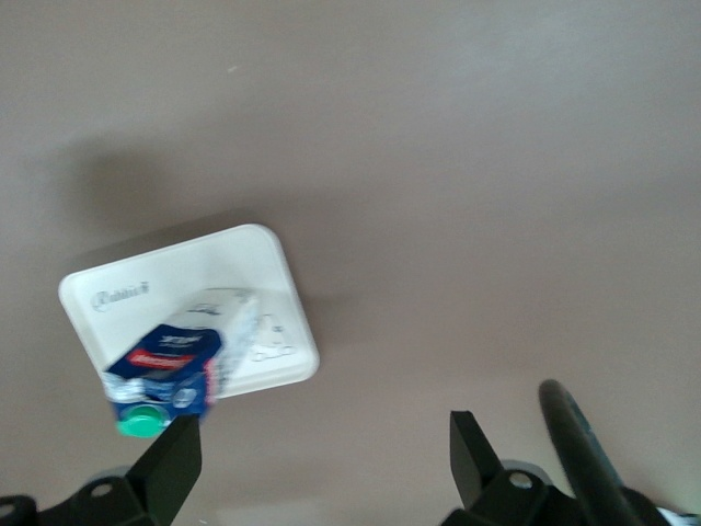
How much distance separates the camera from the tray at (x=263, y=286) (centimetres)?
Its depth is about 52.5 centimetres.

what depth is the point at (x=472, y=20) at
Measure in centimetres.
42.5 centimetres.

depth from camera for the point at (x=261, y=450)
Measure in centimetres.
About 61.6 centimetres.

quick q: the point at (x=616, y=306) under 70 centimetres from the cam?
Yes

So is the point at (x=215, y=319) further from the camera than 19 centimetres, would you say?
Yes

